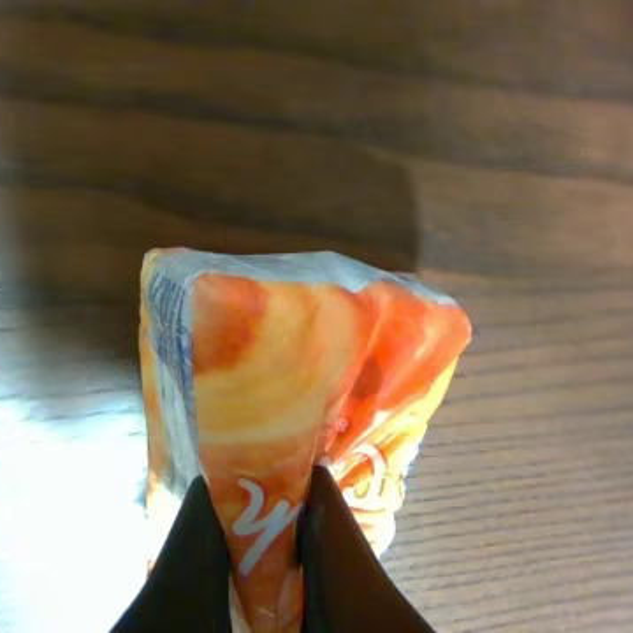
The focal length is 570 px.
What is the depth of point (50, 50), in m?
0.09
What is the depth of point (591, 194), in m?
0.11
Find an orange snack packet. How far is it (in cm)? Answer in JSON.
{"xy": [303, 345], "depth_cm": 8.0}
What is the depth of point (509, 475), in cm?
13.2
